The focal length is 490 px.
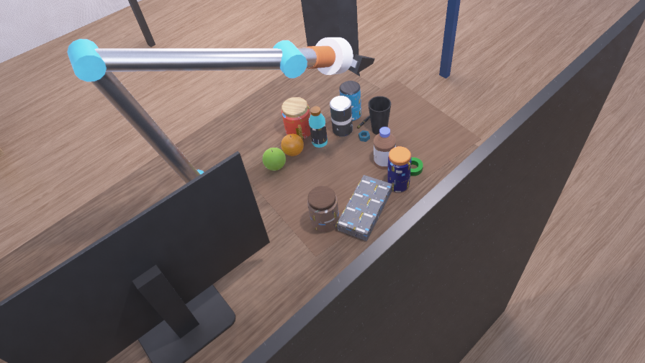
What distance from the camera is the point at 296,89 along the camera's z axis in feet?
5.70

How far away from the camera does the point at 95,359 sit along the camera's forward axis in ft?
3.50

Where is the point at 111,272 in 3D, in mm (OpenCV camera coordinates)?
(-409, 176, 944)

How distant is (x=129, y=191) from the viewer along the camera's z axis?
1516mm

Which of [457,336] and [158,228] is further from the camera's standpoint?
[457,336]

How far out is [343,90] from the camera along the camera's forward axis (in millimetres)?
1529

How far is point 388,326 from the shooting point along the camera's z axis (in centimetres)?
85.3

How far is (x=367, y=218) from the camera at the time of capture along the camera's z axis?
4.346ft

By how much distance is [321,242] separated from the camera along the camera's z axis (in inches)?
52.58

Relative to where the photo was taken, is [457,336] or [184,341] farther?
[457,336]

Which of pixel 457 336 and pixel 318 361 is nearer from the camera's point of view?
pixel 318 361

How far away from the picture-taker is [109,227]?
1.44 metres

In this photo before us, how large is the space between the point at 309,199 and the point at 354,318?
2.000ft

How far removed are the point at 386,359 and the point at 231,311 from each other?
432 mm

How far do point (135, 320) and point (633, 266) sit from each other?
1.99m

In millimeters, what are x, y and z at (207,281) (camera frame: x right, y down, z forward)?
(-277, 242, 1175)

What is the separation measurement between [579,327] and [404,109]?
1.14 meters

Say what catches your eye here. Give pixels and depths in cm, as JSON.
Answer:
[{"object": "box", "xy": [364, 207], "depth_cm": 134.8}, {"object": "jar", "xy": [399, 168], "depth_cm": 132.8}, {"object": "monitor", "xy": [142, 280], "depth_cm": 99.3}]
